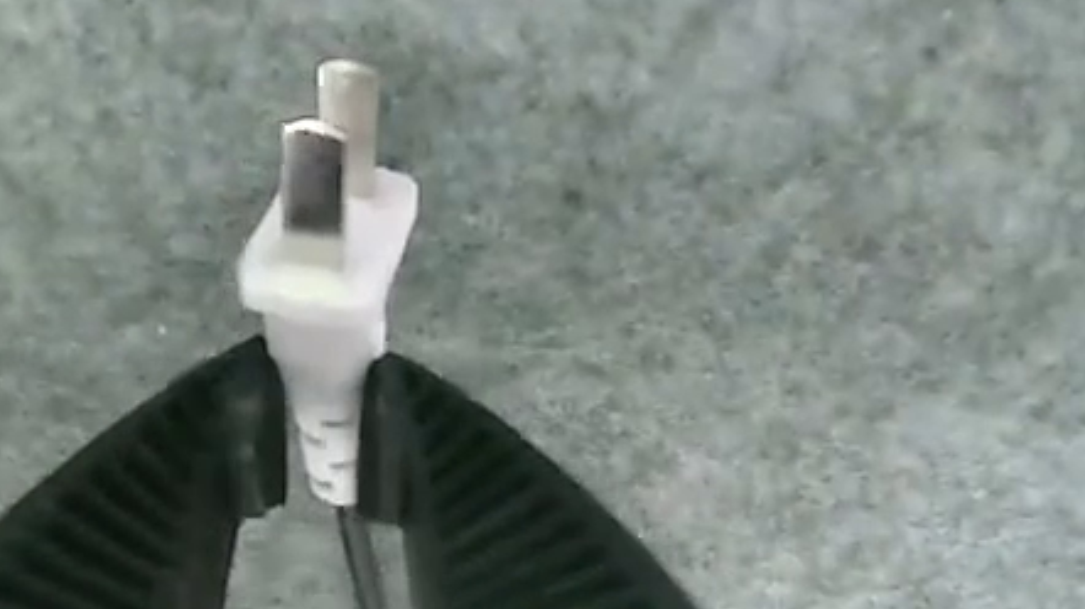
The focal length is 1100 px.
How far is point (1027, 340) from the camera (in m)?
0.145
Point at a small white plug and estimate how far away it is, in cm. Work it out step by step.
Pixel: (322, 259)
Endpoints: (291, 411), (364, 67)
Apparent span = √((364 - 291)² + (411 - 67)²) = 352 px
Real span ≈ 4.0 cm
Depth = focal length × real span / apparent span = 1100 × 4.0 / 352 = 12.5 cm
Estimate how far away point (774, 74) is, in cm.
12.7
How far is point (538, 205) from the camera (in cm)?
13.2
